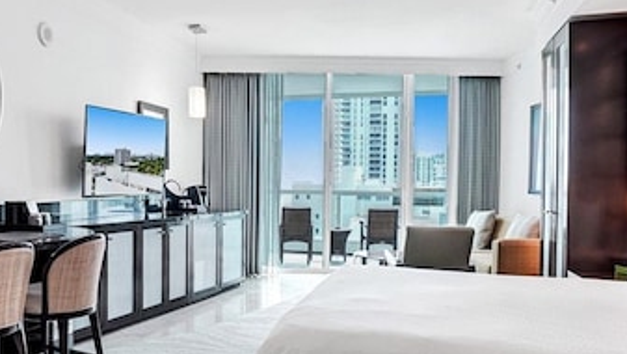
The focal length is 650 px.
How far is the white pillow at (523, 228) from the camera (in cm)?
586.7
